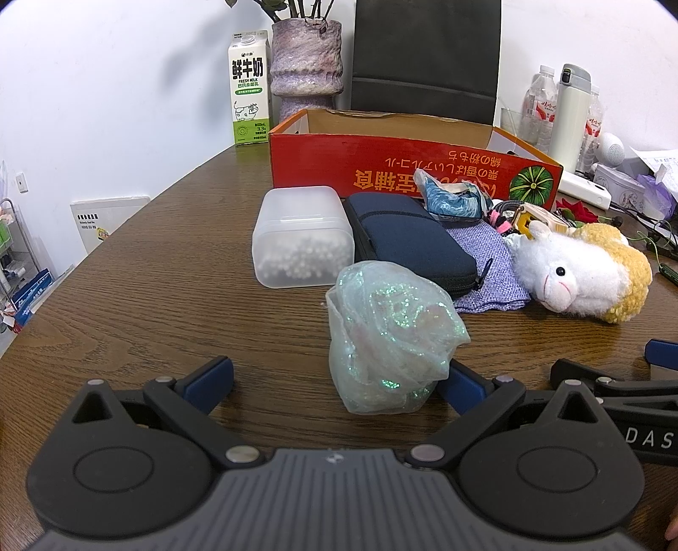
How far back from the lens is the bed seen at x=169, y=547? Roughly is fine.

not in this picture

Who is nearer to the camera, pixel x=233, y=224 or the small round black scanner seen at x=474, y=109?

small round black scanner not found

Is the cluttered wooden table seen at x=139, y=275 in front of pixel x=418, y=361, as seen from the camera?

no

